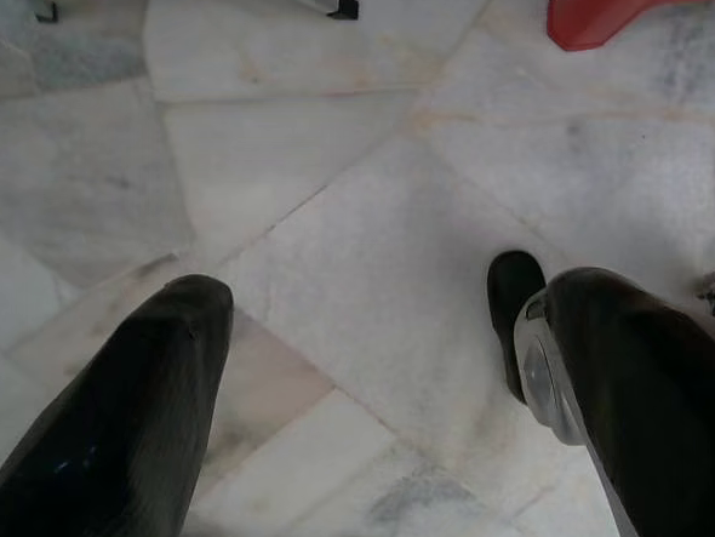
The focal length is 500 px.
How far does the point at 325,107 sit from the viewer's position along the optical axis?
62.7 centimetres

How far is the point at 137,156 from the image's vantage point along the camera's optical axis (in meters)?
0.675

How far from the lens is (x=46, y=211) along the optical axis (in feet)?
2.331

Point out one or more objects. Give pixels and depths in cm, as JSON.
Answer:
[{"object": "floor", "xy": [331, 190], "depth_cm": 64.0}]

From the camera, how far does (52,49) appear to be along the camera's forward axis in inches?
26.47

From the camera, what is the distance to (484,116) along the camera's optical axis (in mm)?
601

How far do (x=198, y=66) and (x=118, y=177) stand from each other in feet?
0.624

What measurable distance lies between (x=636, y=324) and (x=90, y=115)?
0.762 meters

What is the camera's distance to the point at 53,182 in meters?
0.702

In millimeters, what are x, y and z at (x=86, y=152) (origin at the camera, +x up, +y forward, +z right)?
(162, 686, -377)

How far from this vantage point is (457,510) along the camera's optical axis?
2.219 feet

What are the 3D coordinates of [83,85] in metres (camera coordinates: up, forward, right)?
(0.251, 0.673, -0.376)

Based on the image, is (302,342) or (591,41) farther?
(302,342)

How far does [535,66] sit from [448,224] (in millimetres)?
214

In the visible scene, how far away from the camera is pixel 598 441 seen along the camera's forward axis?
84 mm

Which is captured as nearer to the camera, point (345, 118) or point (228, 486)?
point (345, 118)

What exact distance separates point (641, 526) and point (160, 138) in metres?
0.701

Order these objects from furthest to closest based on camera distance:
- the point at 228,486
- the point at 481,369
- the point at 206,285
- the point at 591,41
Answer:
the point at 228,486 > the point at 481,369 > the point at 591,41 > the point at 206,285
